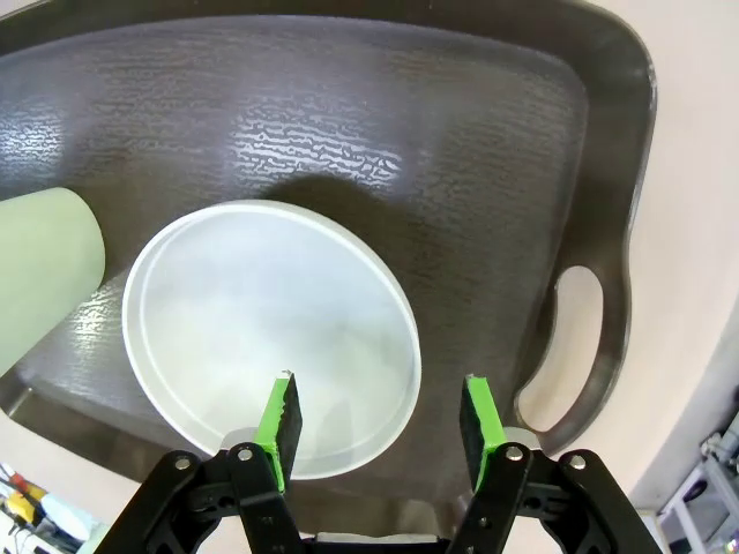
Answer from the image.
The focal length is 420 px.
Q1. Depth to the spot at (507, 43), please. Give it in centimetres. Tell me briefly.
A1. Along the camera's viewing axis, the spot at (507, 43) is 14.0 centimetres out.

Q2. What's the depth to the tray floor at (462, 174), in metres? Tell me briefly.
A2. The tray floor at (462, 174) is at a depth of 0.163 metres.

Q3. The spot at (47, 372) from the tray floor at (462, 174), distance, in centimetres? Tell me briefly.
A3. Going straight from the spot at (47, 372) to the tray floor at (462, 174) covers 30.3 centimetres.

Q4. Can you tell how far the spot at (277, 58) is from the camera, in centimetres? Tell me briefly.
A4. The spot at (277, 58) has a depth from the camera of 15.1 centimetres.

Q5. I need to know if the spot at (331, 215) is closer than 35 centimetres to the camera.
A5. Yes

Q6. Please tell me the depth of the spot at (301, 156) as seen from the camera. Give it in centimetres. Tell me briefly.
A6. From the lens, the spot at (301, 156) is about 16.6 centimetres away.

